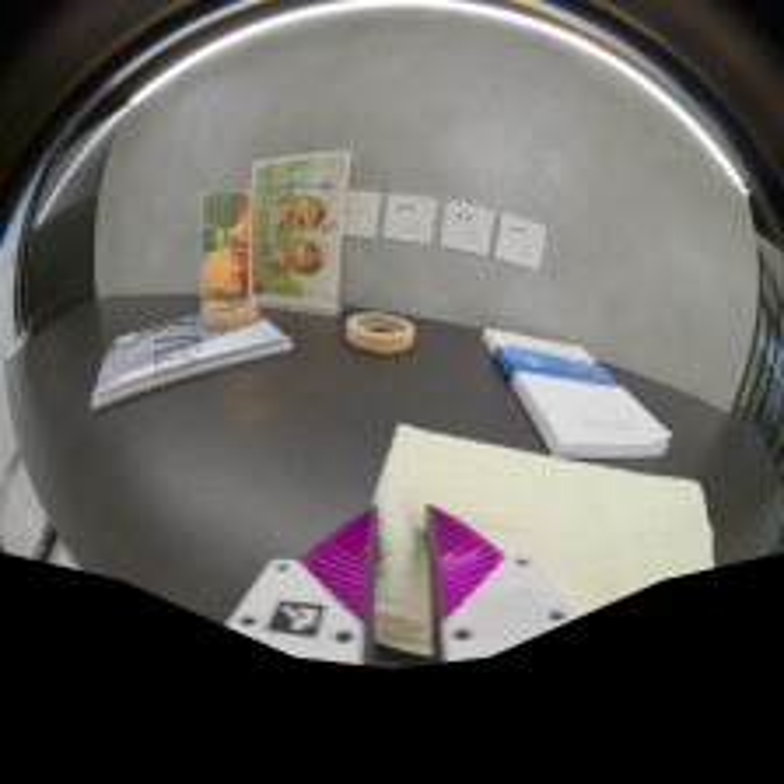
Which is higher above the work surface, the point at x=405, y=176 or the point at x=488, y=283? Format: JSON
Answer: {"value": "point at x=405, y=176"}
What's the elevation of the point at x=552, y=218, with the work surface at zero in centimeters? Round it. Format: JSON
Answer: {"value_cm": 25}
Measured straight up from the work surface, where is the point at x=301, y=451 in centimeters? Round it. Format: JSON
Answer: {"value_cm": 0}
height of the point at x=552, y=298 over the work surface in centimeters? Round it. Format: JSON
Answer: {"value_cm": 10}
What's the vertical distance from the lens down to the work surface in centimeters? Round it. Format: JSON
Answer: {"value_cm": 18}
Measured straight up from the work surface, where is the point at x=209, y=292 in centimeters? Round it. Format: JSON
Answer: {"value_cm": 7}
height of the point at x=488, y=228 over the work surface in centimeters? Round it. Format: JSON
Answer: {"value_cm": 20}
